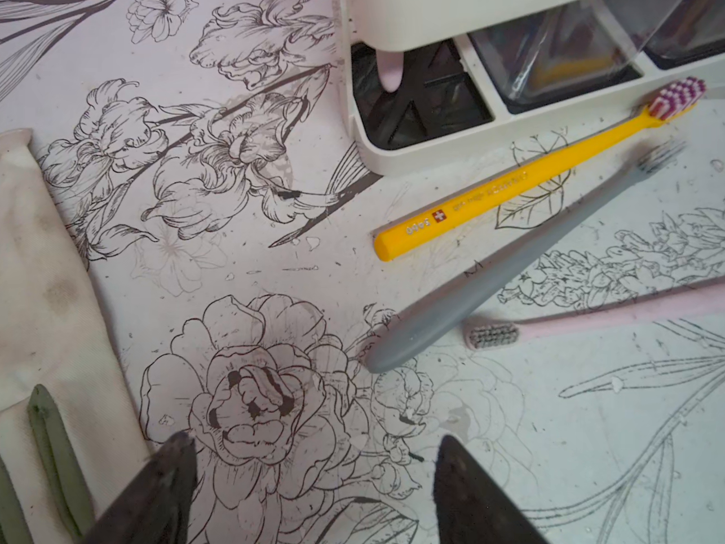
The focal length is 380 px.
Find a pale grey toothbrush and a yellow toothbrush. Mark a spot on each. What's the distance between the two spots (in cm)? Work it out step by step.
Pale grey toothbrush: at (436, 316), depth: about 17.3 cm
Yellow toothbrush: at (676, 98), depth: about 18.8 cm
Difference in the image plane: about 15.9 cm
Depth difference = 18.8 - 17.3 = 1.5 cm
Distance = sqrt(difference in the image plane^2 + depth difference^2) = sqrt(15.9^2 + 1.5^2) = 16.0 cm
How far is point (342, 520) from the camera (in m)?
0.16
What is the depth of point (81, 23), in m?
0.29
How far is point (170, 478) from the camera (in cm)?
8.0
